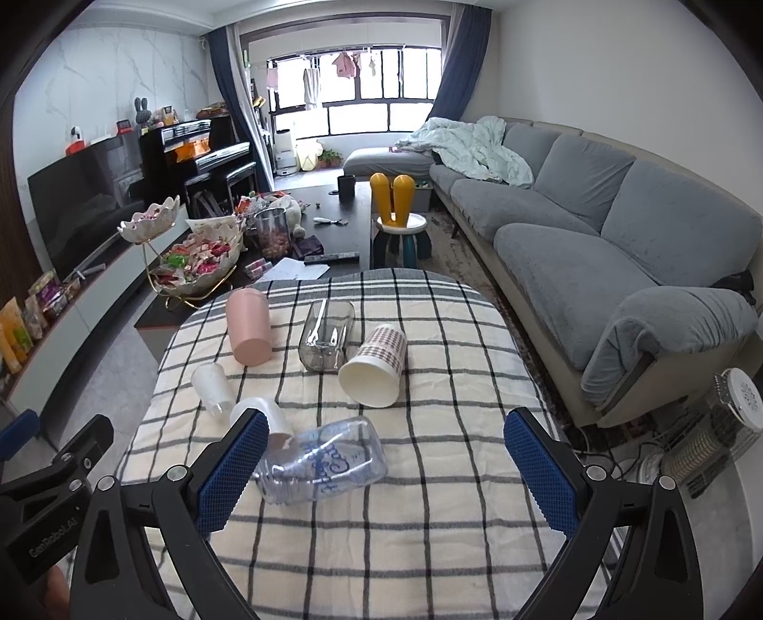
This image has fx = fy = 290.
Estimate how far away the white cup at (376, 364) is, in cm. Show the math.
True span ≈ 6.1 cm
Opposite edges: (358, 349), (399, 384)
Span in pixels = √((399 - 358)² + (384 - 349)²) = 54 px
Distance = focal length · true span / span in pixels = 290 · 6.1 / 54 = 32.8 cm
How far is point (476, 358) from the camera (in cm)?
40.5
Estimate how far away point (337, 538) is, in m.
0.23
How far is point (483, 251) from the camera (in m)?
1.30
